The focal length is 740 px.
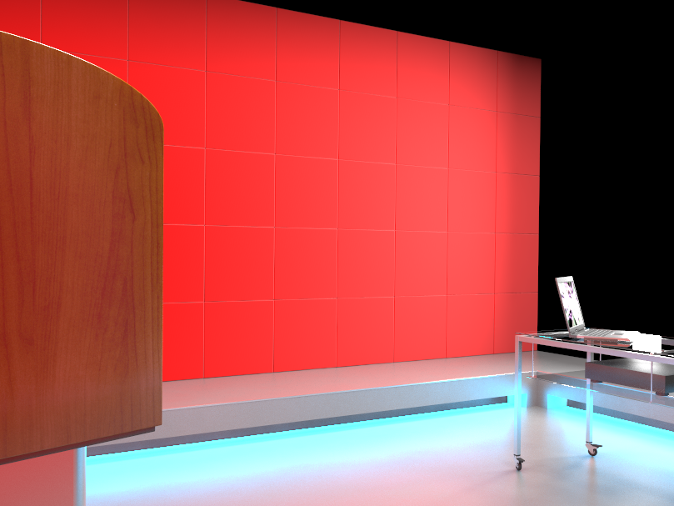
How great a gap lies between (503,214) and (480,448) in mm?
2526

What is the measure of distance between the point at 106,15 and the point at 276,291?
2045 mm

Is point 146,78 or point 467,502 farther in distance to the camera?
point 146,78

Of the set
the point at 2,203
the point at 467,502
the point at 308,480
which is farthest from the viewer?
the point at 308,480

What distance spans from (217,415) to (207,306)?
989 mm

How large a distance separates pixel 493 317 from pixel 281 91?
2.54m

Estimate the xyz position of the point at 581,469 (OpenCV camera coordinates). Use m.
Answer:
(1.23, 1.09, 3.70)

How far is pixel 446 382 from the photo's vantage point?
4.83 m

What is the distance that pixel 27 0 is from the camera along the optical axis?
14.1ft

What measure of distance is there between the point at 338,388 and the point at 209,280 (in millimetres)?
1112

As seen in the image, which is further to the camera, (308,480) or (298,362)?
(298,362)

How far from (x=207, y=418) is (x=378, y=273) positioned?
77.0 inches

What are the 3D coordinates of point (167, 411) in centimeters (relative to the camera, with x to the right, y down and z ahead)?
(-89, 83, 390)

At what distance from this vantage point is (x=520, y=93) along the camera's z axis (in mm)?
6200

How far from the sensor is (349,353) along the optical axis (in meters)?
5.38

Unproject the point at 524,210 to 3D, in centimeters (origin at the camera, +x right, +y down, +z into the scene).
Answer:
(159, -36, 624)

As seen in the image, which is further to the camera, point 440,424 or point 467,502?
point 440,424

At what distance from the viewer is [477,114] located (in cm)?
597

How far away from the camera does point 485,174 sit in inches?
237

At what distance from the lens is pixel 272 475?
3.58 meters

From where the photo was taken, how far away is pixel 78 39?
14.5 ft

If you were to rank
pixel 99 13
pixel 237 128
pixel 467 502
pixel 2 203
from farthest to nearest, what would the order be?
pixel 237 128 → pixel 99 13 → pixel 467 502 → pixel 2 203

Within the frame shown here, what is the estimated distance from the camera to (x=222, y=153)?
16.0 feet
